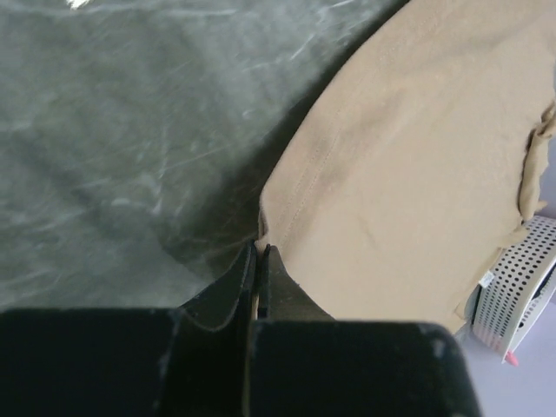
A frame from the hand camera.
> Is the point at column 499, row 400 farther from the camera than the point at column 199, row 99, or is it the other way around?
I think the point at column 499, row 400.
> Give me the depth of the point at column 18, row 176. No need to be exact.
The camera is 0.13 meters from the point at column 18, row 176.
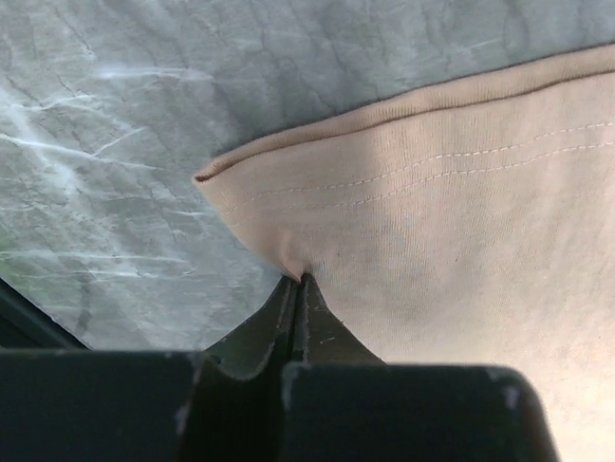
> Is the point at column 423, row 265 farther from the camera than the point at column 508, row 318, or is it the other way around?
I think the point at column 508, row 318.
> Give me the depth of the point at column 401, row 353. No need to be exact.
The camera is 0.18 meters from the point at column 401, row 353.
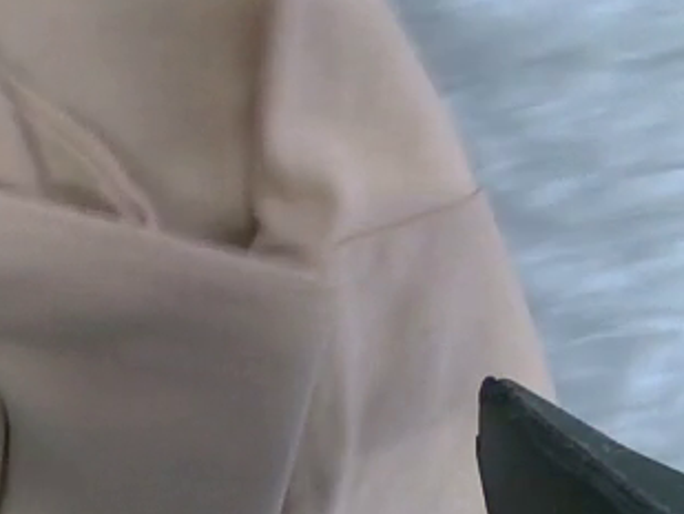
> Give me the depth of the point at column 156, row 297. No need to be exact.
The camera is 0.15 meters from the point at column 156, row 297.
